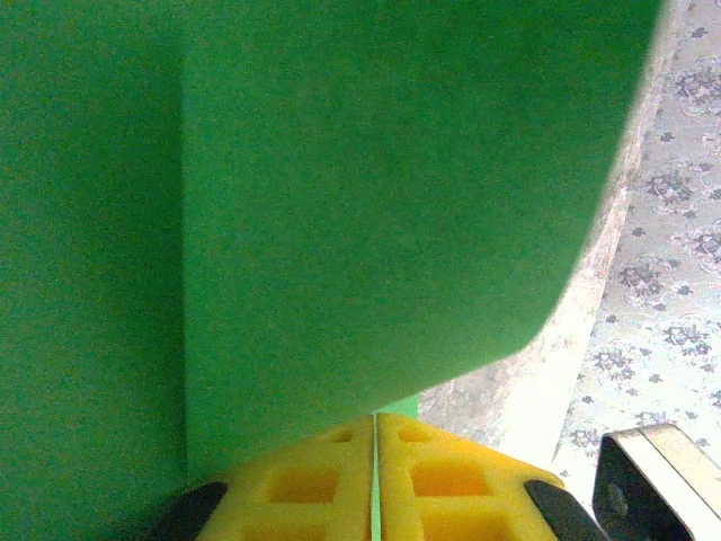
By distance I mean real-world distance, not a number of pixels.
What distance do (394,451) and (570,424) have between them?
63.9cm

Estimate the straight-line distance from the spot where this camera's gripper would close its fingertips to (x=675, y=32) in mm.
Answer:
488

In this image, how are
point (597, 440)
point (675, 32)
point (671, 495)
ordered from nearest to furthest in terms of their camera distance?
point (671, 495) < point (675, 32) < point (597, 440)

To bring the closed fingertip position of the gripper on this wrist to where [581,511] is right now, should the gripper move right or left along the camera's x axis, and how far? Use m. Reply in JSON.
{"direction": "right", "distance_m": 0.026}

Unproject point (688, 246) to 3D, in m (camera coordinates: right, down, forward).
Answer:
(0.385, -0.030, 0.521)

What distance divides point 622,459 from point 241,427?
4.89 inches

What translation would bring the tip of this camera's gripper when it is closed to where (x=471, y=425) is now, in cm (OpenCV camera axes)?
(4.3, 3.0, 9.3)

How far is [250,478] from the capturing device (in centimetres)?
6.5

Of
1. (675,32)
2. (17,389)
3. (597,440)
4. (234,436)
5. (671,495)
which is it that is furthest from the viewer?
(597,440)

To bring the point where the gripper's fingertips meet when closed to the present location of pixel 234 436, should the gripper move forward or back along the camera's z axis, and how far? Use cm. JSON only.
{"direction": "back", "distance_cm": 2.8}

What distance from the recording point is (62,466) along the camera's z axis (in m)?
0.047

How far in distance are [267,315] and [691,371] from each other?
634 mm

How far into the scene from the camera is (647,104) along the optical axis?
1.213 ft

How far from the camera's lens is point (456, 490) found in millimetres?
71

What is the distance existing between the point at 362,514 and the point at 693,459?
12.3 cm

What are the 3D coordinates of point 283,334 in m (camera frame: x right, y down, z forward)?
(-0.012, 0.009, 0.063)

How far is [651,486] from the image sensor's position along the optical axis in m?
0.123

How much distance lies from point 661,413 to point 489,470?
621 mm

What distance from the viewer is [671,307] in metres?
0.536

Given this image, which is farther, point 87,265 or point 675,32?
point 675,32

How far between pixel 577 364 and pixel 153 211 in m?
0.498

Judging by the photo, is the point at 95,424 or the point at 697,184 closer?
the point at 95,424

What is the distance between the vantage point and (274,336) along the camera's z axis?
0.062 meters

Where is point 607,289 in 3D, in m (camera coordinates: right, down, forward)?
(0.316, 0.023, 0.574)

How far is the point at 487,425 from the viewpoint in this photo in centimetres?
20.9

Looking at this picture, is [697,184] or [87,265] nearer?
[87,265]

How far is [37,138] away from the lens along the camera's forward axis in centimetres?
3.7
